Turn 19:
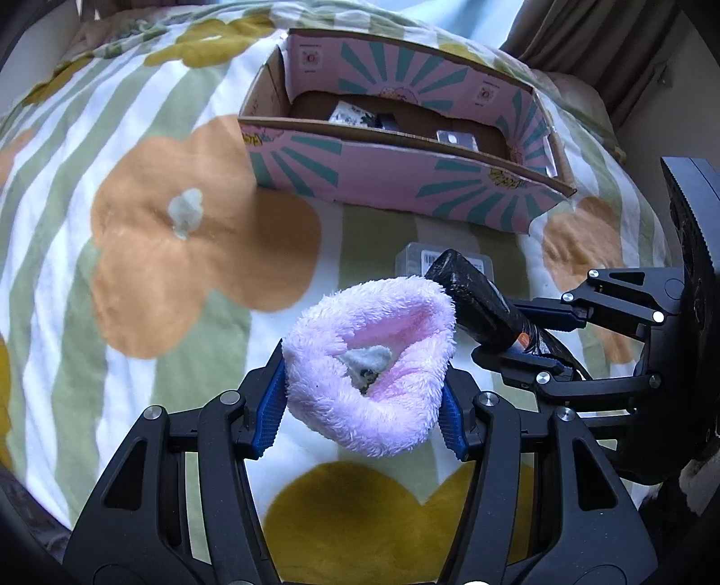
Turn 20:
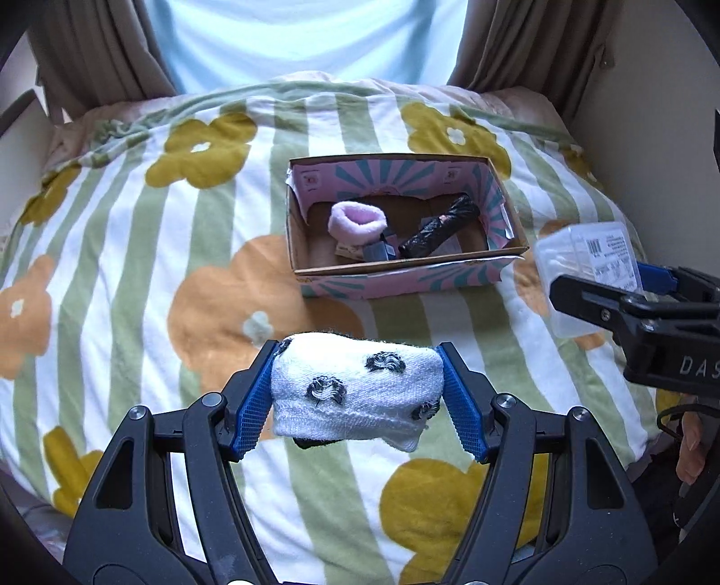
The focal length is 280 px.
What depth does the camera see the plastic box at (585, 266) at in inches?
Roughly 4.2 in.

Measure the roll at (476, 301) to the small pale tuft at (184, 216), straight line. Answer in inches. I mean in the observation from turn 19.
Roughly 10.2 in.

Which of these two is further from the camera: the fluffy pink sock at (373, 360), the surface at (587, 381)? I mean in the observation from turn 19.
The fluffy pink sock at (373, 360).

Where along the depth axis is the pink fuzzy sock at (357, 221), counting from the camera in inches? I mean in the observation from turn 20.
Roughly 14.6 in.

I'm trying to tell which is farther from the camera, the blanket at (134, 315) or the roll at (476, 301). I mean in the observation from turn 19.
The blanket.

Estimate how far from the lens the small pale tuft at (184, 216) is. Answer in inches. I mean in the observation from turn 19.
Roughly 8.9 in.

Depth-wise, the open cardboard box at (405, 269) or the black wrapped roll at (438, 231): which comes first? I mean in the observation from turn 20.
The open cardboard box.

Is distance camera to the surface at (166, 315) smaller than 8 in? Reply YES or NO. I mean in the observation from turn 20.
NO.

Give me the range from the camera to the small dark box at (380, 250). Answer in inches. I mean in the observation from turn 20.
Roughly 14.6 in.

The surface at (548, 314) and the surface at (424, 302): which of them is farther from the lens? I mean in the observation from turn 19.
The surface at (548, 314).

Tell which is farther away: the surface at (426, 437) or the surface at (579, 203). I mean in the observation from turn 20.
The surface at (579, 203).

